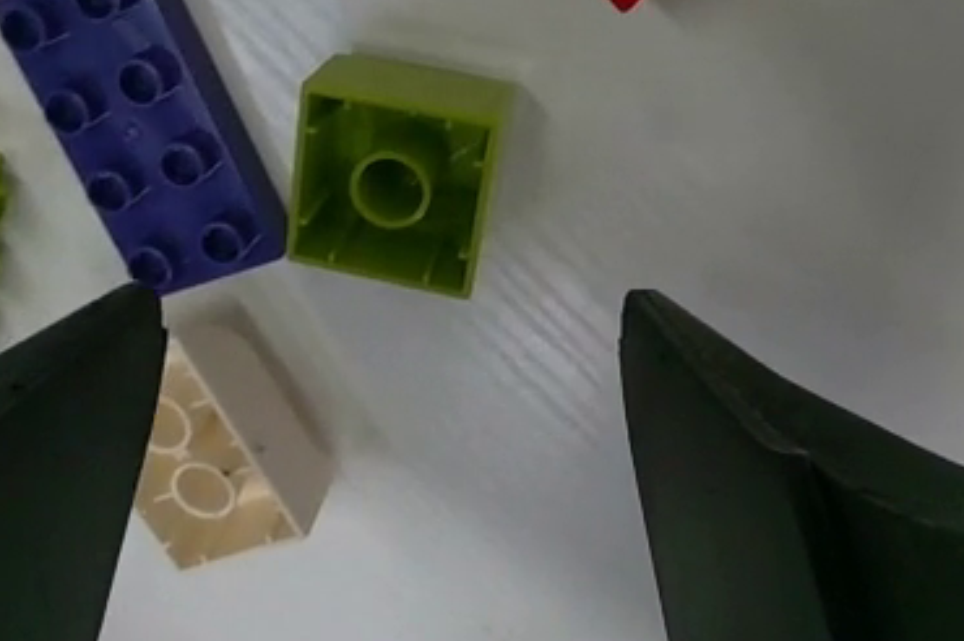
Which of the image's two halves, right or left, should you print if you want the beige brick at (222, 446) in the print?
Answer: Left.
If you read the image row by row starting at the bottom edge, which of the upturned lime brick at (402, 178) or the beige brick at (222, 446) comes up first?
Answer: The beige brick.
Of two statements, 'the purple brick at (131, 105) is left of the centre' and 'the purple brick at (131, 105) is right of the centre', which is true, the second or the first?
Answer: The first.
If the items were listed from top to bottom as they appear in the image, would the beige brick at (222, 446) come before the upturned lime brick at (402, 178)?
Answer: No.
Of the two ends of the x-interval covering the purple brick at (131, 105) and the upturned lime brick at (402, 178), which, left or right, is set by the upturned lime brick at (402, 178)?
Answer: Right.
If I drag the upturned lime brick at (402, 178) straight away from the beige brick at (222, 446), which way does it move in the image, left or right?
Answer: Right.
